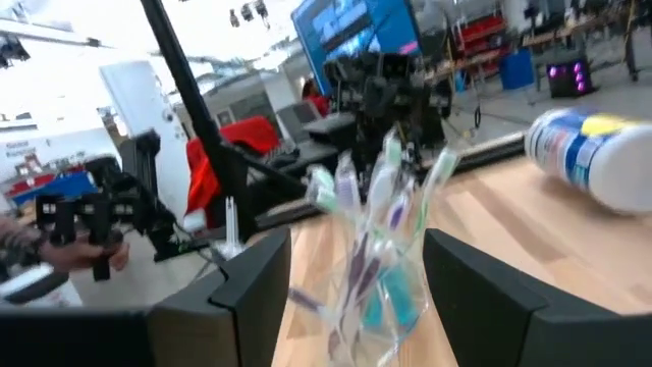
### how far forward along the gripper's pointing direction is the white Lysol wipes canister at (x=587, y=144) relative to the finger tips
Use inches. Number only.
12.2

### What direction, left or right, puts the gripper in line with the white Lysol wipes canister at (x=587, y=144)?
right

